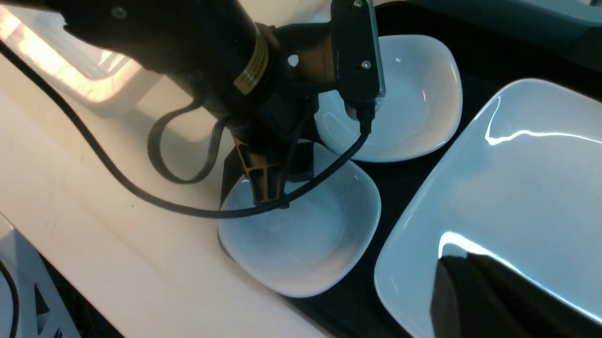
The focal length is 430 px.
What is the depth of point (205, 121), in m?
0.449
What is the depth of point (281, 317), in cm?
35.5
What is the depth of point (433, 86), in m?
0.387
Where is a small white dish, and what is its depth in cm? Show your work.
Location: (297, 245)
Endpoints: (243, 269), (380, 206)
Apparent span = sqrt((380 - 243)**2 + (269 - 206)**2) = 151 px
Actual span ~ 12.7 cm
Distance = focal length * actual span / apparent span = 430 * 12.7 / 151 = 36.2 cm
